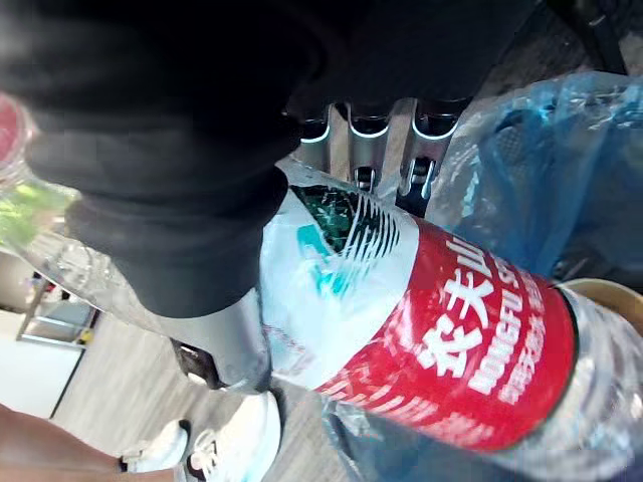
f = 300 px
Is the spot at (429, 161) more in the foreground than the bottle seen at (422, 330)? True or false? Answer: False.
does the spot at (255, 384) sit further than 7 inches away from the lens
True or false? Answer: False.
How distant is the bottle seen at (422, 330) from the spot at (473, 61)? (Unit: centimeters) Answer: Around 7 centimeters.
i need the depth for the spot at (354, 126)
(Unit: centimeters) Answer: Around 12 centimeters.
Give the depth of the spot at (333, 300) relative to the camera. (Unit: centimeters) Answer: Around 8 centimeters.
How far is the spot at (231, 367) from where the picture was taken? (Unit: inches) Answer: Around 3 inches.
